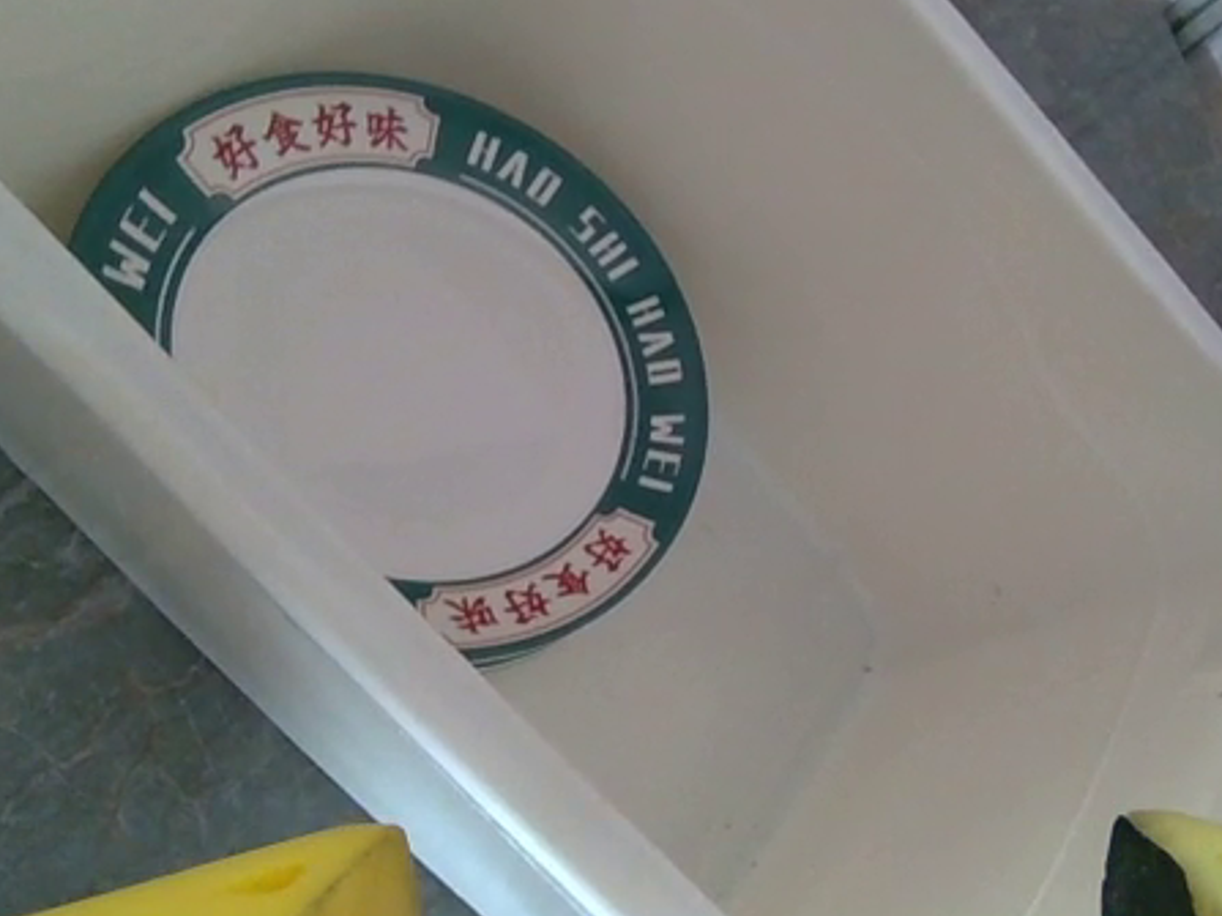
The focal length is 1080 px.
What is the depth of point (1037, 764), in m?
0.31
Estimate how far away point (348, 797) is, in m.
0.31
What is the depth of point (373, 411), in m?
0.32
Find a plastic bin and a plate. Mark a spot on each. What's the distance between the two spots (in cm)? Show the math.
Plastic bin: pixel (999, 586), depth ≈ 37.9 cm
Plate: pixel (427, 313), depth ≈ 33.1 cm
Offset across the image ≈ 20.7 cm
Depth offset = 37.9 - 33.1 = 4.8 cm
Distance = √(offset across the image² + depth offset²) = √(20.7² + 4.8²) = 21.2 cm
